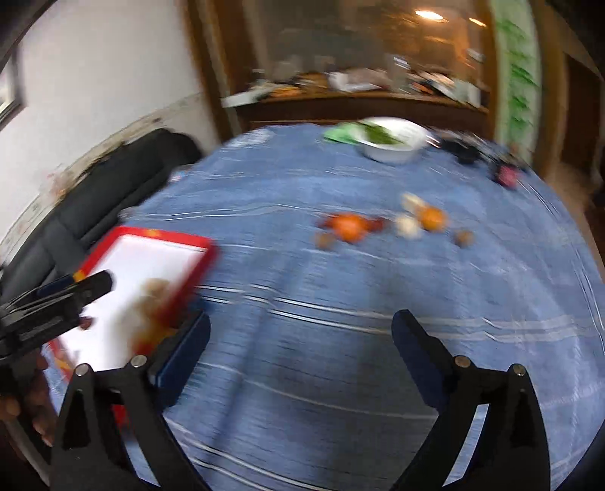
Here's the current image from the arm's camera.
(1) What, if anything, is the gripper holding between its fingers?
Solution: The gripper does not appear to be holding anything between its open fingers.
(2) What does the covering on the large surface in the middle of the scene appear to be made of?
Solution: It appears to be made of woven fabric.
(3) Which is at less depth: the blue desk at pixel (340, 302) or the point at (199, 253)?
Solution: The blue desk at pixel (340, 302).
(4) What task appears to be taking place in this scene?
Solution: Possibly sorting or gathering small items
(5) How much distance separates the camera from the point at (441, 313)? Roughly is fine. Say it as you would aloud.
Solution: Seventeen centimetres.
